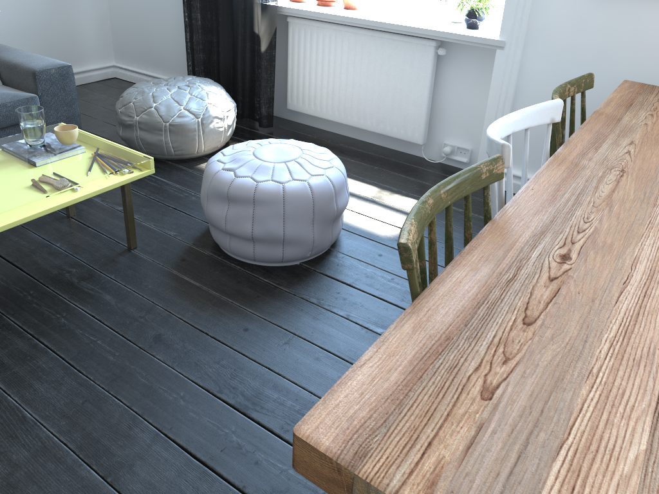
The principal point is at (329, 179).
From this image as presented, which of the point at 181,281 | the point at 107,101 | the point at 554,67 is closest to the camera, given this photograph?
the point at 181,281

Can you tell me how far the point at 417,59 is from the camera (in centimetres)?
309

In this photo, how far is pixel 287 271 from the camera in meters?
2.22

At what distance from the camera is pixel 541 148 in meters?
2.83

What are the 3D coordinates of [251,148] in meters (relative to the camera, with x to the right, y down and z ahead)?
(-0.33, -0.13, 2.36)

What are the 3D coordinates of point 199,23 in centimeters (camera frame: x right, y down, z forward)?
(-85, -102, 369)

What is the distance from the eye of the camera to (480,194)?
2941 millimetres

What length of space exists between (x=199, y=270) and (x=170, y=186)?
2.57ft

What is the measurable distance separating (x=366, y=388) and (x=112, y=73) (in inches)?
174

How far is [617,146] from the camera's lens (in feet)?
5.27

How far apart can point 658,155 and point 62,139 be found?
2052 mm

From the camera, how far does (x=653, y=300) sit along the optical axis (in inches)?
37.0

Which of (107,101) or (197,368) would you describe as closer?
(197,368)

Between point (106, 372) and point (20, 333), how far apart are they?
1.20 feet

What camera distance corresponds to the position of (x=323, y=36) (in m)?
3.39

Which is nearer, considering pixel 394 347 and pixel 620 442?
pixel 620 442

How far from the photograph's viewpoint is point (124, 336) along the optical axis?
6.04 ft

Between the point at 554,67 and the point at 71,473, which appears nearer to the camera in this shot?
the point at 71,473

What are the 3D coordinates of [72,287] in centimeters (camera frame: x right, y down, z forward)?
(-93, 39, 206)

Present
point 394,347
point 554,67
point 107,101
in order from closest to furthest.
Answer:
1. point 394,347
2. point 554,67
3. point 107,101

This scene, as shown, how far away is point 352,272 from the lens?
2234 millimetres

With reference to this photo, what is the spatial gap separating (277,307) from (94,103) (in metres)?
2.67

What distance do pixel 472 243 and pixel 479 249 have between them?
0.02 meters
